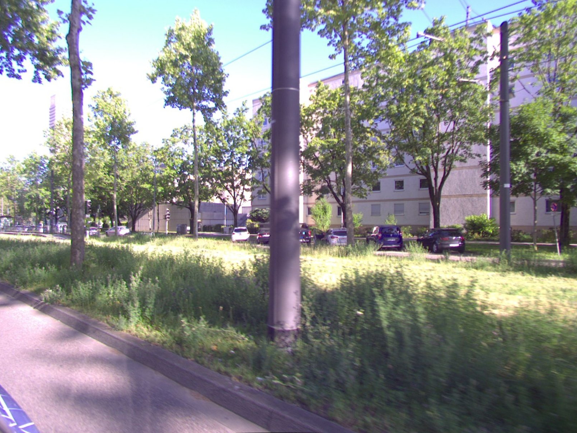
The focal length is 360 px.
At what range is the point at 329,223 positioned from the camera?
156ft

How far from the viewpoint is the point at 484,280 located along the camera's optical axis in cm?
882

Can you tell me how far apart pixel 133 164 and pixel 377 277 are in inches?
2278

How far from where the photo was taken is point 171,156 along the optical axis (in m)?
52.9

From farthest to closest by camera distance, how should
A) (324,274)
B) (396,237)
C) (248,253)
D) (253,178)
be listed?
(253,178), (396,237), (248,253), (324,274)

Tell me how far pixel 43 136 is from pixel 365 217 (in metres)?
38.8

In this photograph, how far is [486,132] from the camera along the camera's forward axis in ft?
77.9

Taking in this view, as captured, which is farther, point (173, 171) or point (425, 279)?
point (173, 171)

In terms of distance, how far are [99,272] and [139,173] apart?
5788cm

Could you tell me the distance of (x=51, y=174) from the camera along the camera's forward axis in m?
49.8

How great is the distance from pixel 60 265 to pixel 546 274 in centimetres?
1262

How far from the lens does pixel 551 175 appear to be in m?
18.6

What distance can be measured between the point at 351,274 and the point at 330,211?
34.4 m

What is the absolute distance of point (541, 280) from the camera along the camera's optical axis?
906 centimetres

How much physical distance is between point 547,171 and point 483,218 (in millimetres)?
11816

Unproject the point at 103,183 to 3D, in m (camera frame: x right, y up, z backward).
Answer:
(-31.70, 5.55, -61.00)

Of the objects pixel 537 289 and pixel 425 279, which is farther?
pixel 425 279

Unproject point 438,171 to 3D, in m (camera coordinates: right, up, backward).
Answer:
(15.50, 4.46, -37.44)

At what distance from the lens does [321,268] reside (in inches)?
442

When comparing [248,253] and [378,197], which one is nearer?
[248,253]

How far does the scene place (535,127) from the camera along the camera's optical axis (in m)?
18.0

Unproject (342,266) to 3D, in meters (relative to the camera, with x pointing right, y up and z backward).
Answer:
(1.79, -1.62, -11.91)

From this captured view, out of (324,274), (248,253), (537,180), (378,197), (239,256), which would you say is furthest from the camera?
(378,197)
